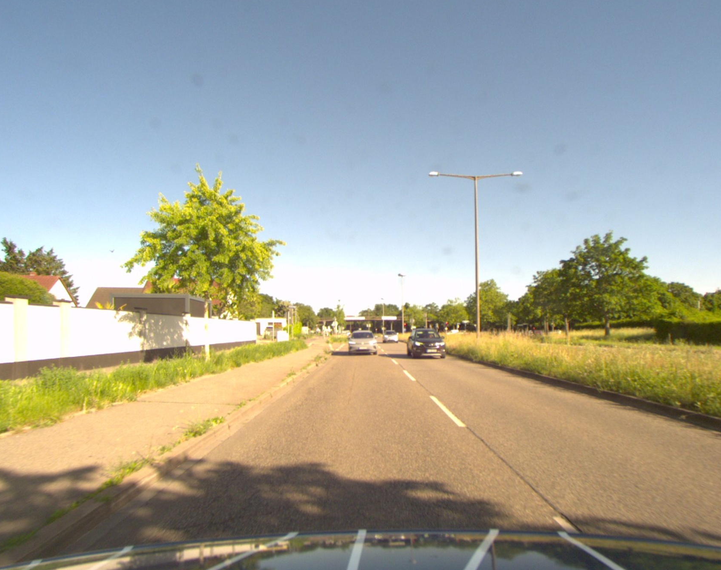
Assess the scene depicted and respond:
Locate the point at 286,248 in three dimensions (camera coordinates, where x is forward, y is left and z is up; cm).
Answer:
(1476, 275, 129)

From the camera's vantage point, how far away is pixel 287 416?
7.66m

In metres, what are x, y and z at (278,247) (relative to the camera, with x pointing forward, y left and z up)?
(14.67, 3.01, 1.32)

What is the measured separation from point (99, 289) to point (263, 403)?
269 feet

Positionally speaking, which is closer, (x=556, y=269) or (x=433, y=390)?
(x=433, y=390)

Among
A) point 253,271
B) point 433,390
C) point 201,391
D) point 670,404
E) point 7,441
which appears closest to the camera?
point 7,441

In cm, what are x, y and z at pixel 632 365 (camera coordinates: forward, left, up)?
(882, -631, -188)

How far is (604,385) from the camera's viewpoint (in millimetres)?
9162

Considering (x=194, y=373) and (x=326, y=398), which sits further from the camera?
(x=194, y=373)

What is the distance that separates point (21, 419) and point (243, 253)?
827 centimetres

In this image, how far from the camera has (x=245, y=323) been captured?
93.3ft

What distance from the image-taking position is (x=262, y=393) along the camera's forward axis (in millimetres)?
9656

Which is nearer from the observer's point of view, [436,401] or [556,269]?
[436,401]

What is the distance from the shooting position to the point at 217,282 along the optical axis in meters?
13.3

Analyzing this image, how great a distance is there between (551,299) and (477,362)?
42.2 meters

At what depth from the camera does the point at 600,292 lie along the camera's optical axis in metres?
45.5

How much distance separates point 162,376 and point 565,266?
1941 inches

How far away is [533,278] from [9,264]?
291ft

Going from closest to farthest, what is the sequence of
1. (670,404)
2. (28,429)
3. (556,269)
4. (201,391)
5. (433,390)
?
(28,429) < (670,404) < (201,391) < (433,390) < (556,269)

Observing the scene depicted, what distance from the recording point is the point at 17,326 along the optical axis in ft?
31.9

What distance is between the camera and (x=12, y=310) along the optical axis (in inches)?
381

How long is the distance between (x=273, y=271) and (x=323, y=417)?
897 cm

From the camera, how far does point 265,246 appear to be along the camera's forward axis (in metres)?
14.6
